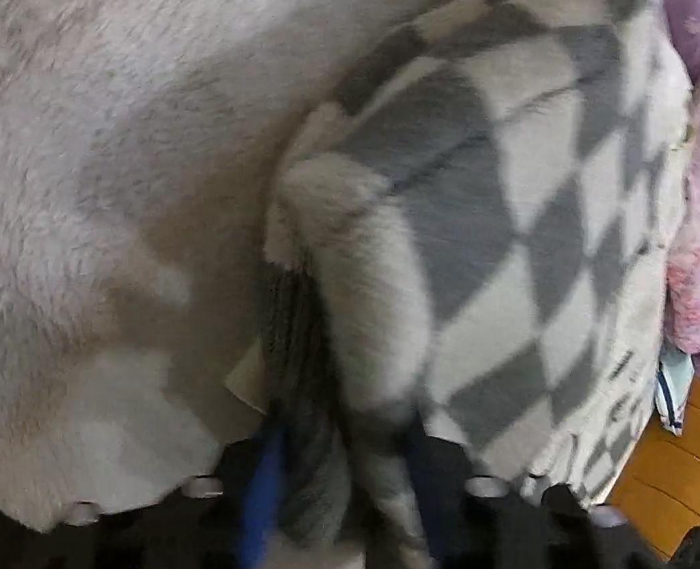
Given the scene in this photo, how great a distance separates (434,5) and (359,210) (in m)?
0.14

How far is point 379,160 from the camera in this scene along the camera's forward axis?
97mm

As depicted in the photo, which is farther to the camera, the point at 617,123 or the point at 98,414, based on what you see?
the point at 617,123

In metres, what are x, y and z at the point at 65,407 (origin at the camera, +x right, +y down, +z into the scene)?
(-0.098, 0.041, 0.112)

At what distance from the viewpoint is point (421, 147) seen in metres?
0.10

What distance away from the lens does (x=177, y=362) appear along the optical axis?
0.14 m

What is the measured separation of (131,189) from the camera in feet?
0.37

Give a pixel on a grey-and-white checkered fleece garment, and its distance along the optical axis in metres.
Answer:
[512,175], 0.123 metres

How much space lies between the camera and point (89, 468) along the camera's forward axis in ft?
0.39

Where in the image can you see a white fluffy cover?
(7,141)

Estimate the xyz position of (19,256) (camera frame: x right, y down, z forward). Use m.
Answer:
(-0.099, -0.010, 0.094)

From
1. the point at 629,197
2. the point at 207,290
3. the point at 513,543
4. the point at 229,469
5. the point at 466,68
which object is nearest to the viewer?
the point at 513,543

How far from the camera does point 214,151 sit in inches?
4.92

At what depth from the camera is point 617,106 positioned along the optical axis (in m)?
0.15

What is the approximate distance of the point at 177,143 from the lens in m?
0.12

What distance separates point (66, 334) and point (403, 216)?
0.357ft

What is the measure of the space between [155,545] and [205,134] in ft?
0.38

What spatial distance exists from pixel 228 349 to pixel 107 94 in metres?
0.10

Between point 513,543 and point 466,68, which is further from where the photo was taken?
point 466,68
